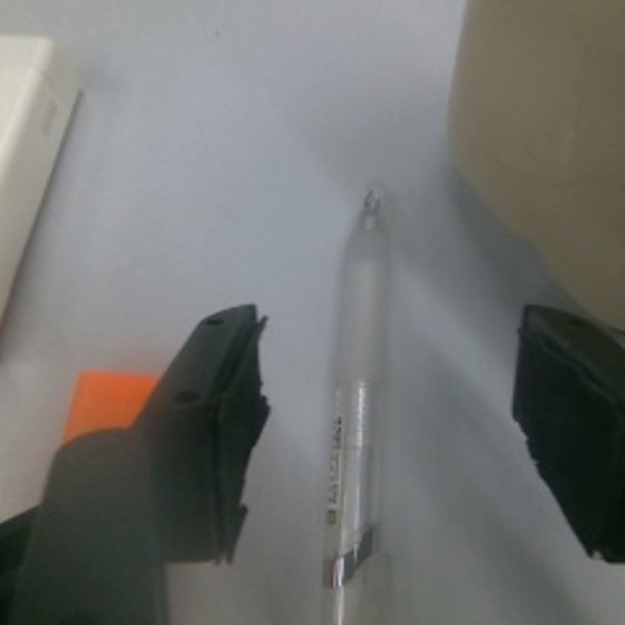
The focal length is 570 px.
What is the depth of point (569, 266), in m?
0.127
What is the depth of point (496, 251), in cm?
14.7
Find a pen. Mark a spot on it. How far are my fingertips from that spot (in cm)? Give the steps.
Where the fingertips would meet: at (382, 344), depth ≈ 11.2 cm
Pen: at (352, 545), depth ≈ 12.5 cm
Ahead = object depth - fingertip depth = 12.5 - 11.2 = 1.3 cm
Right of the fingertips ≈ -0.5 cm
Down from the fingertips ≈ 4.5 cm
Total distance = sqrt(ahead^2 + right^2 + down^2) = sqrt(1.3^2 + (-0.5)^2 + 4.5^2) = 4.7 cm
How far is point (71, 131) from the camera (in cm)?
16.7
